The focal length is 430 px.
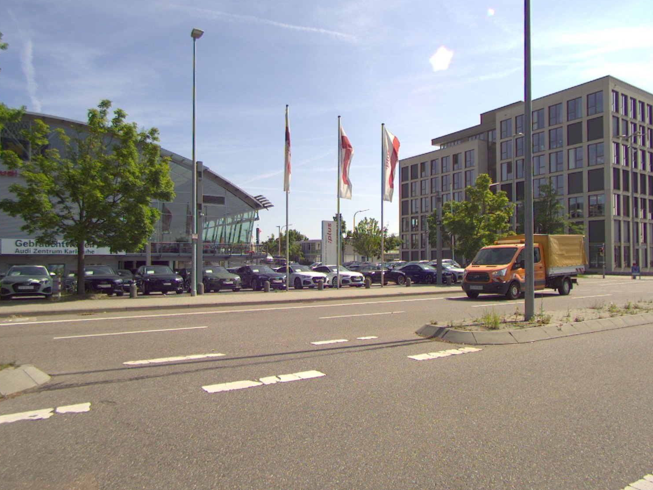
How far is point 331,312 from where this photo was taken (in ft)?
37.3

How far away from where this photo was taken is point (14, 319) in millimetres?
10118

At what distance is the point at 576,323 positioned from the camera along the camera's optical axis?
896 centimetres

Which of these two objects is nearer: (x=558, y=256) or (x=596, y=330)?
(x=596, y=330)

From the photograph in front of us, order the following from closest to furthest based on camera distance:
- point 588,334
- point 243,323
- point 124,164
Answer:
point 588,334 → point 243,323 → point 124,164

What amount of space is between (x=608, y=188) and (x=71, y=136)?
2690 inches

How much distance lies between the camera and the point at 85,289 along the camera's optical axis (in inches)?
631

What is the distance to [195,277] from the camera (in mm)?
19550

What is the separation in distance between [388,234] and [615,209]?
33.5 meters

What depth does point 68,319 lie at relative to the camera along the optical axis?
33.6ft

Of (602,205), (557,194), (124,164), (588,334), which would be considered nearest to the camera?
(588,334)

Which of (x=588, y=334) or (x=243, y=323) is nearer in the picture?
(x=588, y=334)

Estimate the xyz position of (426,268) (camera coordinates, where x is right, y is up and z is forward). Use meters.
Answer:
(6.82, -1.56, 30.42)

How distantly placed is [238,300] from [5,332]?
317 inches

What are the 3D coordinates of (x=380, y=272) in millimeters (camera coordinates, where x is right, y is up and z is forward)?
(2894, -1447, 24087)

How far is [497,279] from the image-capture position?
1749 cm

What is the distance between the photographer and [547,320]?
8.65 m

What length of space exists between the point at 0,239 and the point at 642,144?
83025 mm

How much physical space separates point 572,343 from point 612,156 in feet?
230

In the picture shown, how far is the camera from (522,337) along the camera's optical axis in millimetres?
7645

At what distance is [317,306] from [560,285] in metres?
12.8

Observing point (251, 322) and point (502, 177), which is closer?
point (251, 322)

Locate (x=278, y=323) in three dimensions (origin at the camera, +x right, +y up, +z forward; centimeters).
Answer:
(-103, -162, 915)
